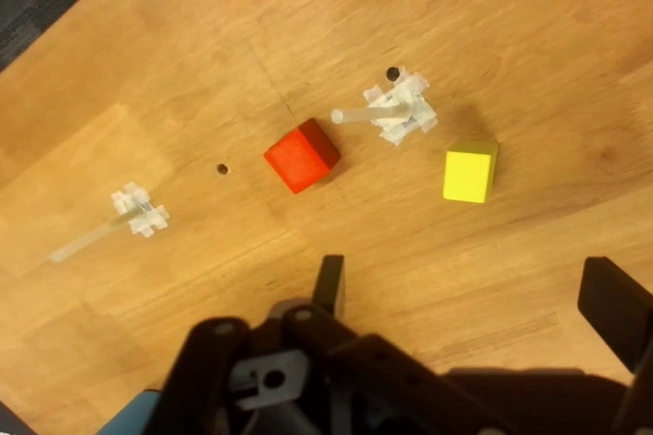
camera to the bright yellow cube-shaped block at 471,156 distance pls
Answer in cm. About 28.4 cm from the camera.
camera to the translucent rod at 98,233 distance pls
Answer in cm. About 34.7 cm from the camera.
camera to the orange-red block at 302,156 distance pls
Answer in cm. About 30.9 cm from the camera.
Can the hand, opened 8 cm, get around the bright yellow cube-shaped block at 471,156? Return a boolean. true
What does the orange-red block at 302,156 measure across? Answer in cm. I'd estimate 4.4 cm.
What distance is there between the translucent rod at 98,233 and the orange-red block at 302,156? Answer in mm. That's roughly 178 mm.
